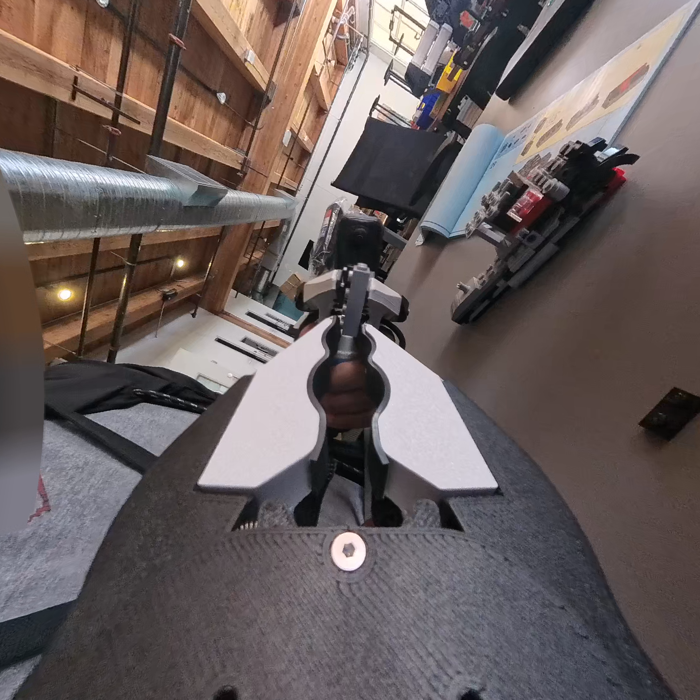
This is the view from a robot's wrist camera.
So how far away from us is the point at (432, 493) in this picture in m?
0.06

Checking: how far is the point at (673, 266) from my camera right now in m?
0.11

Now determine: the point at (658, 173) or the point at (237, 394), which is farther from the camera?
point at (658, 173)

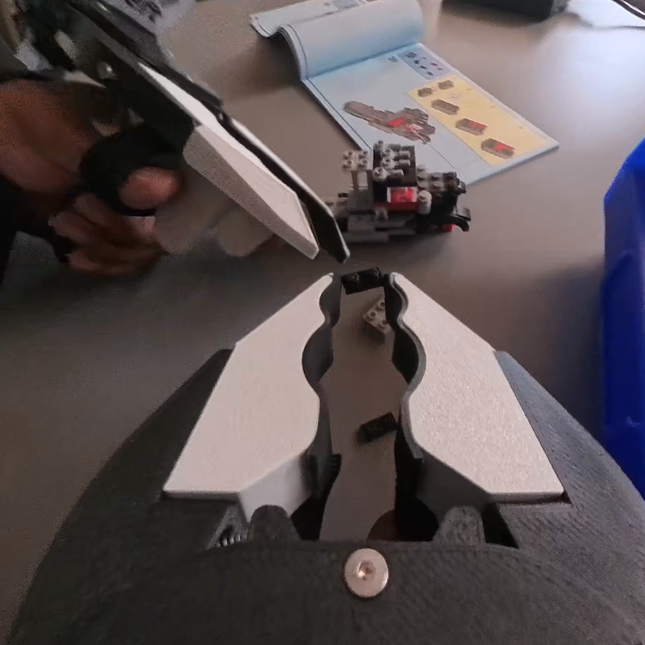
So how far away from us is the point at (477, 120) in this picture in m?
0.28

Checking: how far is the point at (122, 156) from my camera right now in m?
0.17

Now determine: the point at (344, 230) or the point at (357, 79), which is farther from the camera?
point at (357, 79)

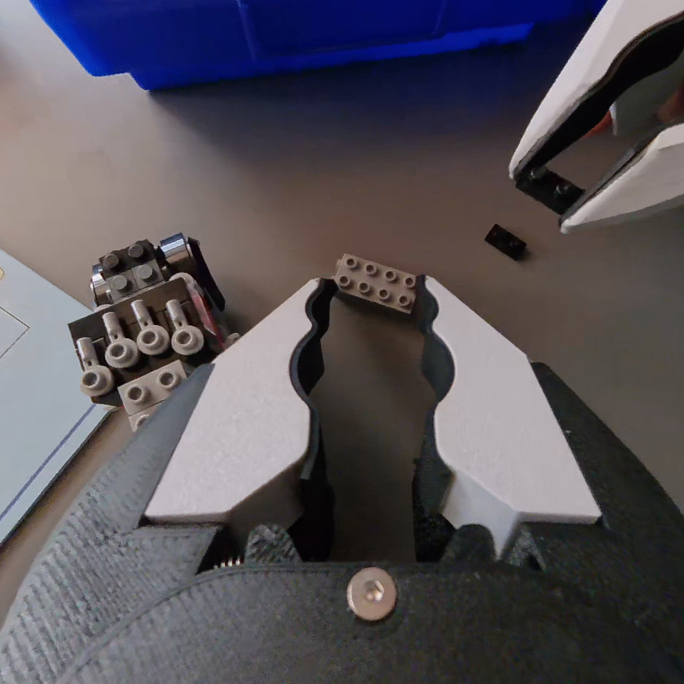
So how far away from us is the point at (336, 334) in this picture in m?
0.16

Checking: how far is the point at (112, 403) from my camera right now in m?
0.11

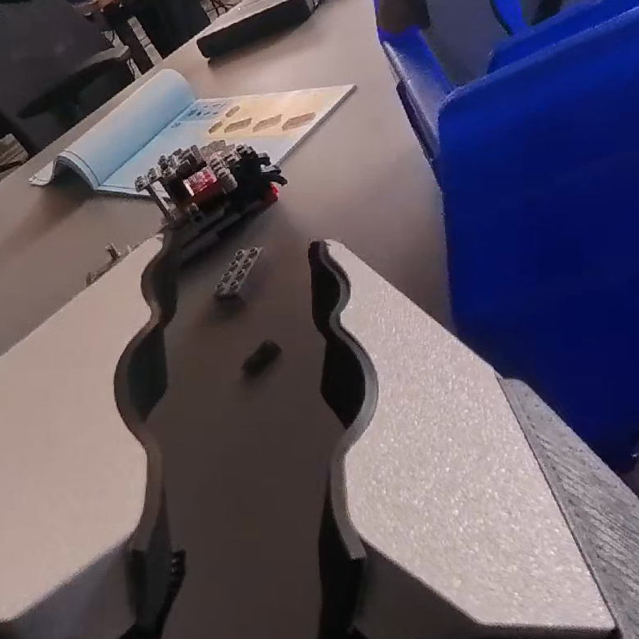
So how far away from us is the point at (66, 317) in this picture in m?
0.10

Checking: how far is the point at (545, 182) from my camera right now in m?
0.14

